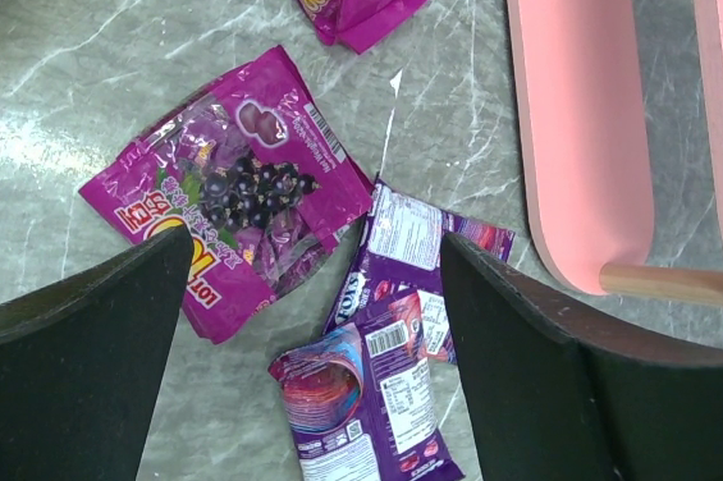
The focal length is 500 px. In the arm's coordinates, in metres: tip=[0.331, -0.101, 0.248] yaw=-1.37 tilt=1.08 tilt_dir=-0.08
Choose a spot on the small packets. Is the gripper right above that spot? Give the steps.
Small packets: pixel (367, 410)
Where the gripper would land: (172, 242)
Gap right in the image ≈ 0.143 m
Gap up in the image ≈ -0.123 m
Image right, in the arm's axes = (cos(yaw), sin(yaw)) = (cos(-1.37), sin(-1.37)) = (0.199, -0.980)
Image up, in the arm's axes = (-sin(yaw), cos(yaw)) = (0.980, 0.199)
Move = gap right × image right + gap up × image up = 0.143 × (0.199, -0.980) + (-0.123) × (0.980, 0.199) = (-0.092, -0.165) m
Target = tip + move = (0.331, -0.101) + (-0.092, -0.165) = (0.239, -0.266) m
Distance to move = √((-0.092)² + (-0.165)²) = 0.189 m
Lined up (within 0.02 m)? 0.189 ≥ 0.02, so no
